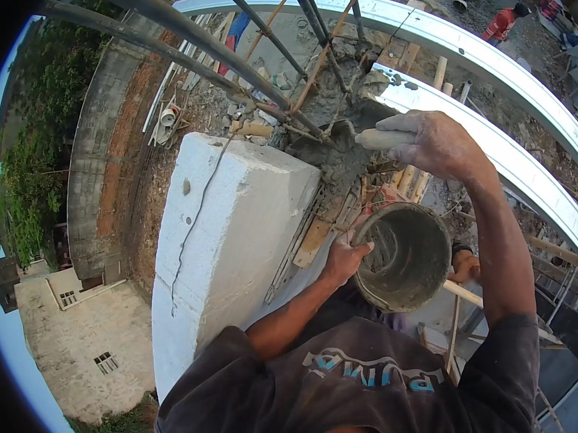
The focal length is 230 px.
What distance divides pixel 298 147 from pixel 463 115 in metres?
0.32

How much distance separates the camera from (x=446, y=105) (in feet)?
0.87

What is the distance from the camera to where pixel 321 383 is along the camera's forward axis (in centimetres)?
20.1

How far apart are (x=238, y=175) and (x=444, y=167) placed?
21.6cm

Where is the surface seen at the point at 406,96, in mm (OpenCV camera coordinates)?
(183, -194, 290)

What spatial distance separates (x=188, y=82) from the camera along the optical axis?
4.18 metres

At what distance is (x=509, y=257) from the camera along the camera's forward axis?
16.4 centimetres

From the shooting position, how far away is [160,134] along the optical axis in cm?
416.9

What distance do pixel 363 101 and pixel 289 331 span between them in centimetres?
42.3

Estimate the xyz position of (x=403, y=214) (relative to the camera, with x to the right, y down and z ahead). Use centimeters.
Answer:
(31.2, -0.5, 56.7)

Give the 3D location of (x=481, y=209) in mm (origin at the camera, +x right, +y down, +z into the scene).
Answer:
(221, -7, 192)

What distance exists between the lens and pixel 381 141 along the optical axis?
0.29 m

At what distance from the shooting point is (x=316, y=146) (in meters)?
0.43

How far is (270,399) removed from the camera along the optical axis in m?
0.17

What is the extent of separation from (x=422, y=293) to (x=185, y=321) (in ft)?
1.78

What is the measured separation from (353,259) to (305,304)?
12.7cm

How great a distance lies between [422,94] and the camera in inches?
11.00

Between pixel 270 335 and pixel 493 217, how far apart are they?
0.39 m
